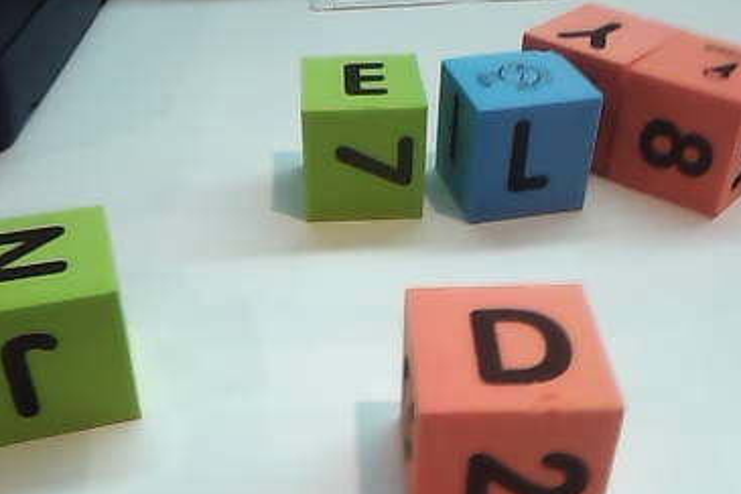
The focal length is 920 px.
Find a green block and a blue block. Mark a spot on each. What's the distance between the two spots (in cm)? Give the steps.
Green block: at (360, 102), depth ≈ 35.6 cm
Blue block: at (518, 108), depth ≈ 35.1 cm
Gap in the image plane ≈ 6.0 cm
Depth gap = 35.6 - 35.1 = 0.5 cm
Straight-line distance = √(gap in the image plane² + depth gap²) = √(6.0² + 0.5²) = 6.0 cm
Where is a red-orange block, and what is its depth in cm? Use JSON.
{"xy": [510, 423], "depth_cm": 22.3}
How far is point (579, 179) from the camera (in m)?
0.377
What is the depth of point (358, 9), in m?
0.577
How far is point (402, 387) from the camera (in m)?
0.274
